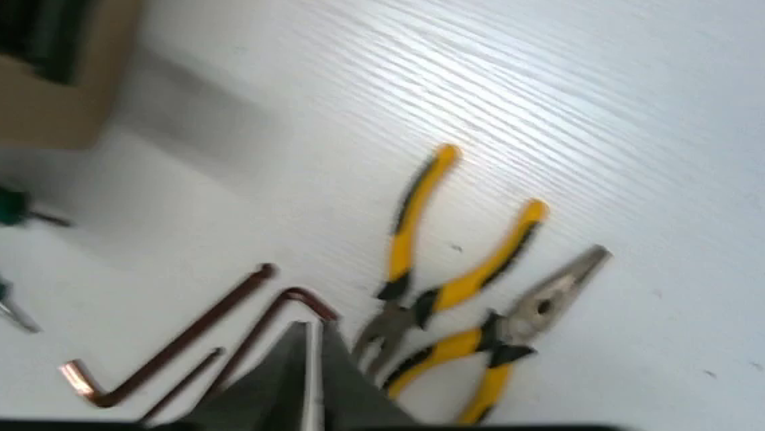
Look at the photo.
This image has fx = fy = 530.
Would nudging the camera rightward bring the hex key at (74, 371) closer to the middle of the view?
no
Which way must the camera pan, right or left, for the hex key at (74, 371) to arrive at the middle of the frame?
left
